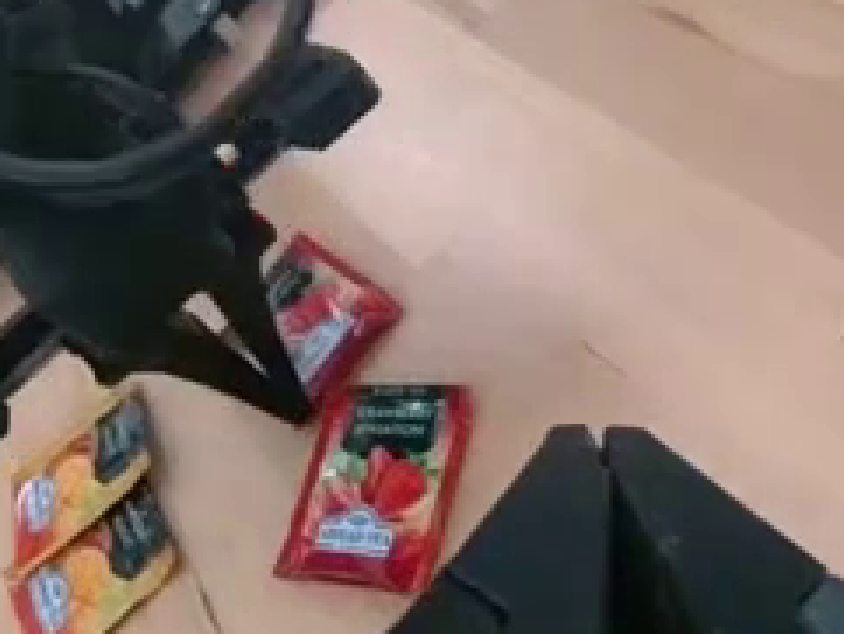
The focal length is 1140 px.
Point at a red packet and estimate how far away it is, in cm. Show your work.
Pixel: (393, 425)
Endpoints: (351, 583), (402, 386)
Size in the image = sqrt((402 - 351)**2 + (583 - 386)**2) = 203 px
True size ~ 7.3 cm
Distance = focal length * true size / size in the image = 1140 * 7.3 / 203 = 41.0 cm
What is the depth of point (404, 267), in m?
0.459
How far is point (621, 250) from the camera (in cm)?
41.0
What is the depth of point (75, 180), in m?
0.273
